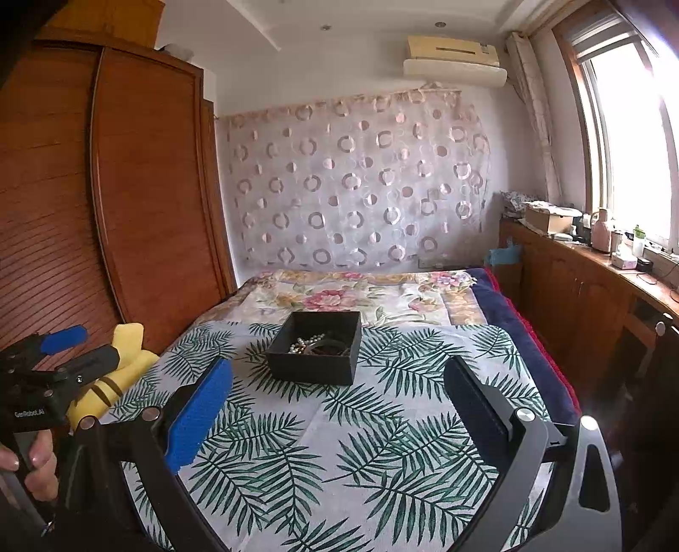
[INFO] camera proximity the spot at (442, 417) vs the spot at (400, 221): the spot at (442, 417)
[INFO] distance from camera to the spot at (419, 141): 1.78 metres
[INFO] nearer the camera, the spot at (244, 411) or the spot at (395, 267): the spot at (244, 411)
[INFO] the spot at (376, 104) camera range: 1.72 metres
[INFO] camera range to the spot at (135, 237): 0.81 metres
[INFO] the spot at (400, 221) / the spot at (244, 411) distance: 1.99 metres
